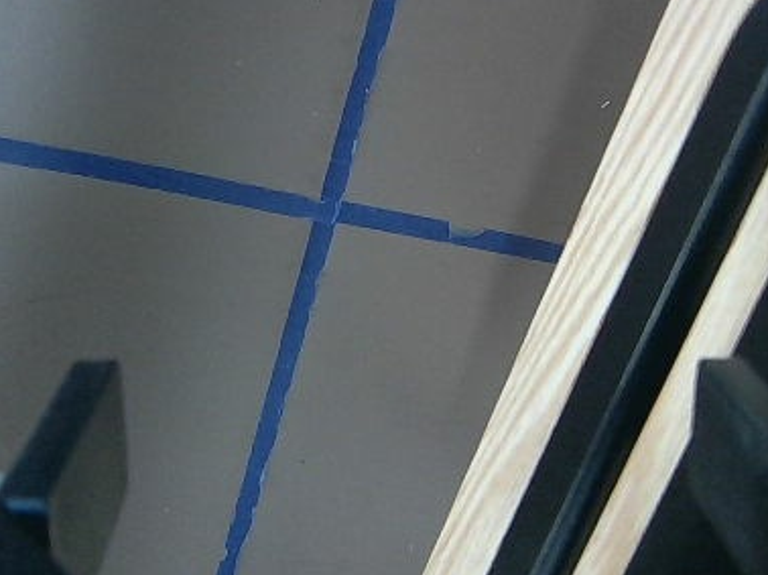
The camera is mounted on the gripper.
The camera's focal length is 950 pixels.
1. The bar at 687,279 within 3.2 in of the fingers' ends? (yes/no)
Yes
